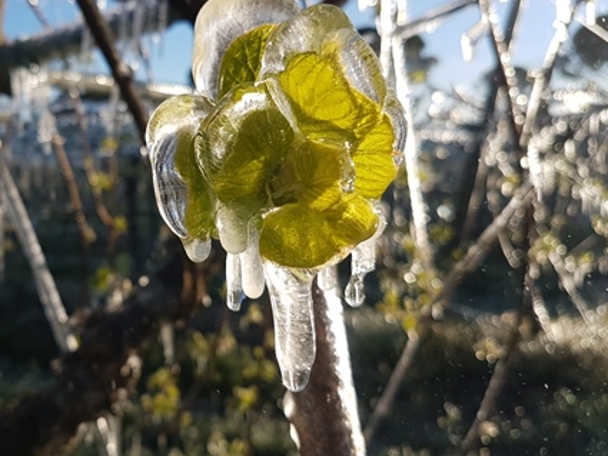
Looking at this photo, what's the depth of the thin twig at pixel <439, 300>?
A. 89.1 cm B. 42.9 cm
A
Guess how far the brown branch at pixel <86, 376> is from the lens.
A. 50.5 cm B. 378.1 cm C. 193.2 cm D. 98.8 cm
D
Tell me how wide the thin twig at pixel <439, 300> is.
0.9 cm
I need the actual distance from the thin twig at pixel <439, 300> to the brown branch at pixel <86, 376>, not the on-screen one.
A. 29.2 cm B. 49.1 cm C. 17.4 cm
A
